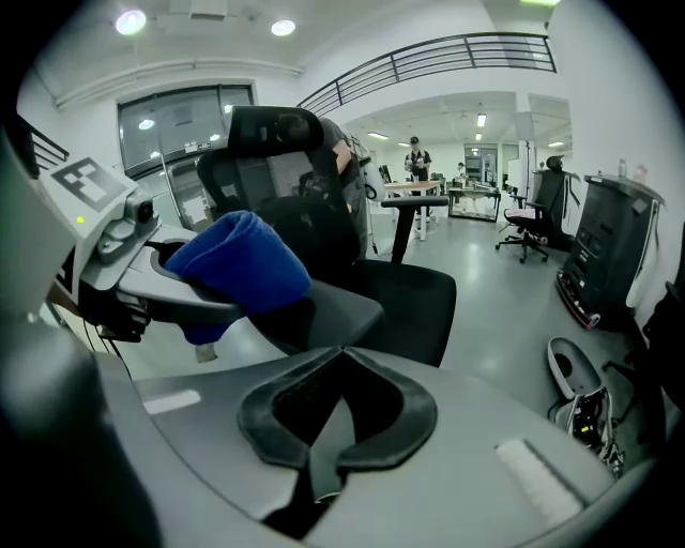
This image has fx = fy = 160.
What is the depth value of the point at <456, 188> in cm?
268
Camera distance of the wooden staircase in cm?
not in the image
At which pixel can you see a person, and how far away, in cm?
<417, 162>, 246 cm
At which pixel can you see the cloth, and how far away, in cm?
<232, 267>, 10 cm
